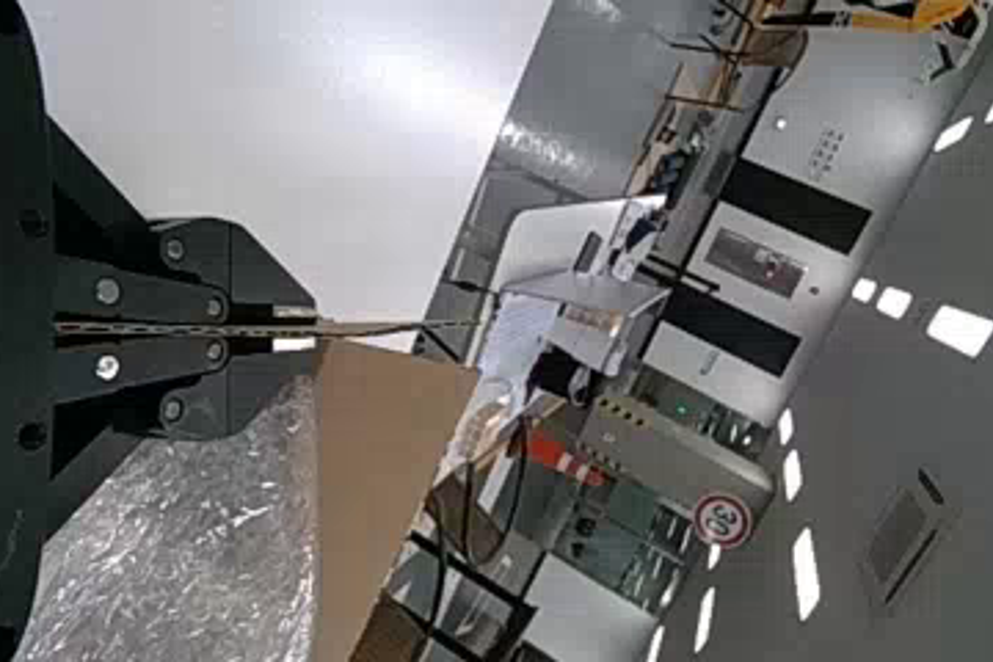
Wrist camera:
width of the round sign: 45 cm
